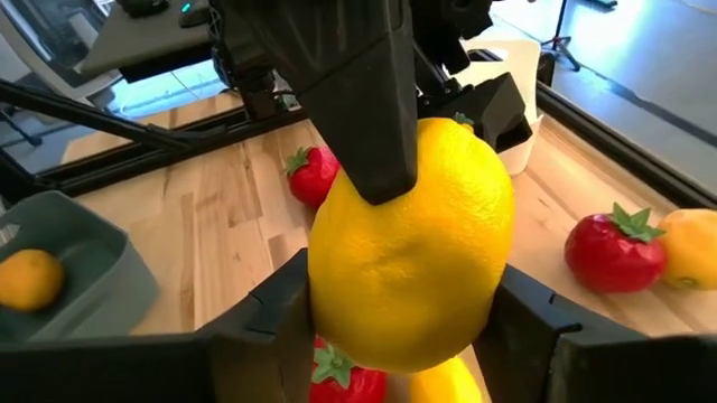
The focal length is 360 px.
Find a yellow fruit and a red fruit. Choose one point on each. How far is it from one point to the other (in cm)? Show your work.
Yellow fruit: pixel (409, 253), depth: about 7.3 cm
Red fruit: pixel (312, 163), depth: about 40.8 cm
Offset across the image: about 8.7 cm
Depth offset = 40.8 - 7.3 = 33.5 cm
Distance = sqrt(offset across the image^2 + depth offset^2) = sqrt(8.7^2 + 33.5^2) = 34.6 cm
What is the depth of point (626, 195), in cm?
38.3
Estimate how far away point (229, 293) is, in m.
0.38
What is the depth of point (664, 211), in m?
0.36
